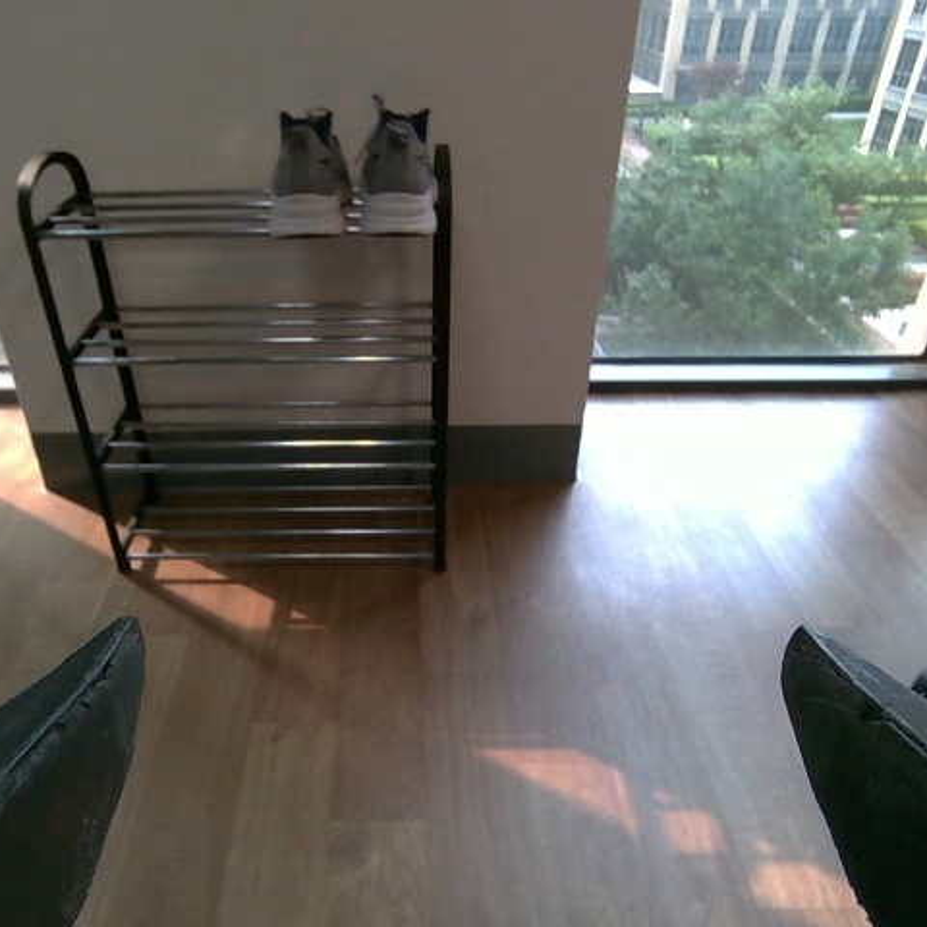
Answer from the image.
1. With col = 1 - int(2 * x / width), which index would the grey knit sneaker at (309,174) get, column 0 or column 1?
Column 1
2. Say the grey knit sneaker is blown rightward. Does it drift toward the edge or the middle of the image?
The middle
